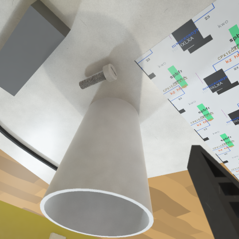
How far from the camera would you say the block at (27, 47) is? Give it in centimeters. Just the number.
17.0

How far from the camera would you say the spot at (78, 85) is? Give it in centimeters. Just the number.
21.1

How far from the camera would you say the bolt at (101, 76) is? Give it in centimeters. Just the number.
18.9

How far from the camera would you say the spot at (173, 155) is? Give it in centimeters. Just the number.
27.4

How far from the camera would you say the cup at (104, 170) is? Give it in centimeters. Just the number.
14.1

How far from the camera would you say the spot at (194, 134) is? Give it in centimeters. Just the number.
24.4

